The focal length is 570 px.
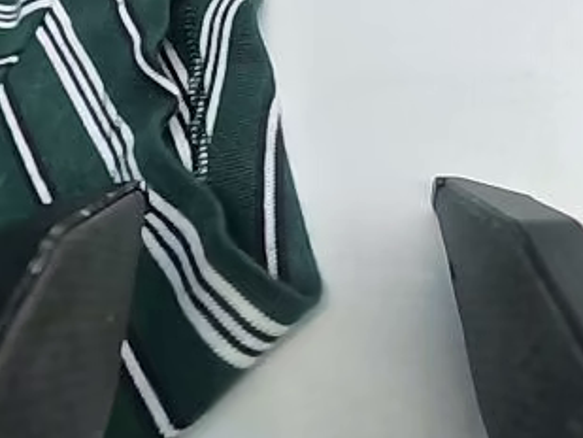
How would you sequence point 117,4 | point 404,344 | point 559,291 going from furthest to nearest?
point 117,4 > point 404,344 > point 559,291

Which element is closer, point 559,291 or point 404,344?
point 559,291

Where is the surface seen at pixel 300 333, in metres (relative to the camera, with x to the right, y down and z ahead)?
(0.002, 0.021, 0.109)

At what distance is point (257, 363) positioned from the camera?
109 millimetres

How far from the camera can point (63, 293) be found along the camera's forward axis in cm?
6.9

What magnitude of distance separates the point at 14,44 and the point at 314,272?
4.59 inches

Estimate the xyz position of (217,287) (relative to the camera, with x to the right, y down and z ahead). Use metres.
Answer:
(-0.014, 0.013, 0.111)

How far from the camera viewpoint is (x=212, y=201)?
117 mm

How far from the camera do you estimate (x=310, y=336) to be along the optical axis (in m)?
0.108

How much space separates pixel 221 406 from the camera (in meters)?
0.108

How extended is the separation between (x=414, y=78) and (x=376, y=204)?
32mm

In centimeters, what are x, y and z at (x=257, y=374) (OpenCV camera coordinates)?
(-0.6, 2.9, 10.8)

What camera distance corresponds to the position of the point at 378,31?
13.5cm

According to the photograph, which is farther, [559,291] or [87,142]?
[87,142]

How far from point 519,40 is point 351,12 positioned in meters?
0.040

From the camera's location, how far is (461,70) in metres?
0.123

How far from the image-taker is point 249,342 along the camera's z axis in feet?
0.357

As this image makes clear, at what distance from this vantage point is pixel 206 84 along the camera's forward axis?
0.134 metres

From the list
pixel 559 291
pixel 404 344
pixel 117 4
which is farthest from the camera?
pixel 117 4

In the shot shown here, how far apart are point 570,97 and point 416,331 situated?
0.056m

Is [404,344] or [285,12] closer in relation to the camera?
[404,344]

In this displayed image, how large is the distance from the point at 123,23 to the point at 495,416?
12.2 cm

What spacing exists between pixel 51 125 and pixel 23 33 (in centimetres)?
4.2
